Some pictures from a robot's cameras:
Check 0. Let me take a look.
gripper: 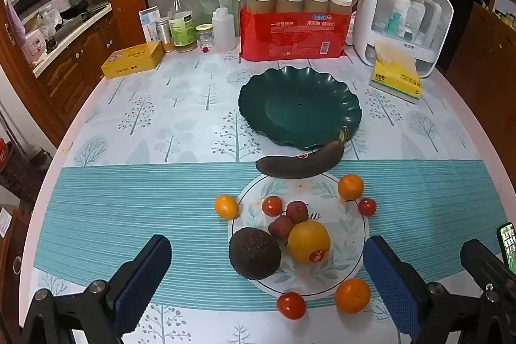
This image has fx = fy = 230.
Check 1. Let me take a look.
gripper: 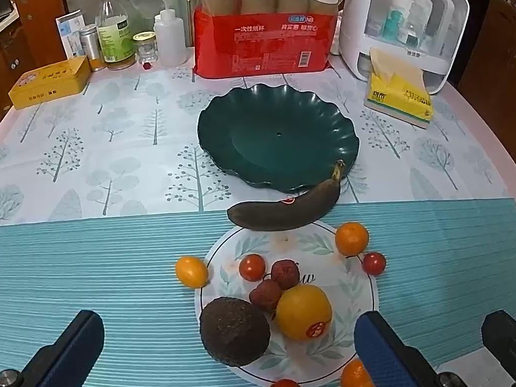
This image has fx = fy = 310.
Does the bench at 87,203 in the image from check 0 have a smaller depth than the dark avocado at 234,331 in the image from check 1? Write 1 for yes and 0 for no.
0

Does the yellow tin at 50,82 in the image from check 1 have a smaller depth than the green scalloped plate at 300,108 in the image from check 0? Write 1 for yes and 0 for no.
0

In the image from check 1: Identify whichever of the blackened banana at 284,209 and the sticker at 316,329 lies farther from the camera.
blackened banana

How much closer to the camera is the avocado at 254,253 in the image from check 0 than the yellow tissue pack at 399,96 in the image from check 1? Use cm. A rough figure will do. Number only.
22

